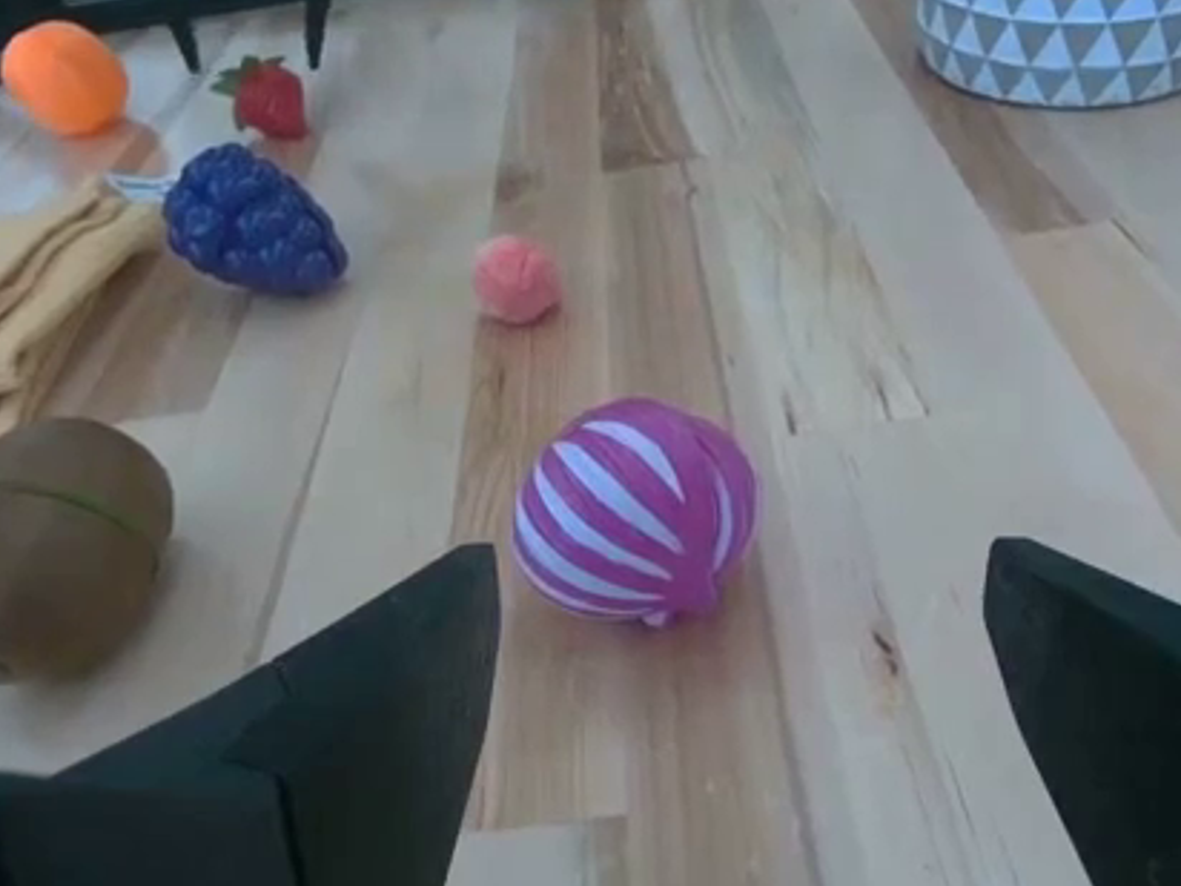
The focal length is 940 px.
How broad is the pink striped ball in cm?
5 centimetres

Taking depth into account, what's the distance between the smooth brown kiwi at 27,586 and the pink striped ball at 637,494 in cm?
14 centimetres

What depth would a depth sensor at the camera report for the smooth brown kiwi in cm?
20 centimetres

